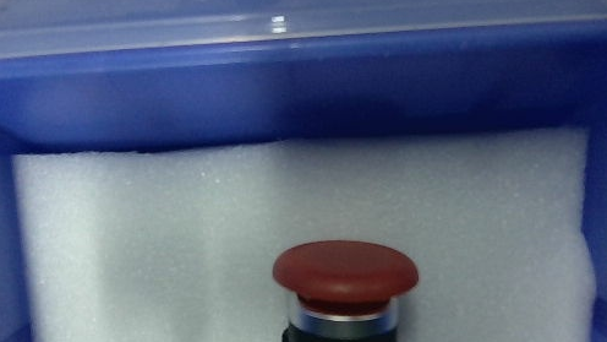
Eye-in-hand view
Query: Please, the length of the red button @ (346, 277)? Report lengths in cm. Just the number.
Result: 3.7
